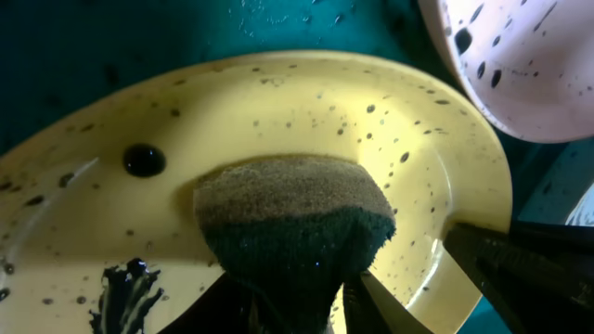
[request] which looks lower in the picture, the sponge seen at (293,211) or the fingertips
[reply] the fingertips
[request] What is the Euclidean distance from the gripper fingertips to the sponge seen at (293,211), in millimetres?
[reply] 30
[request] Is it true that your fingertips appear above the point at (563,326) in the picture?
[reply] yes
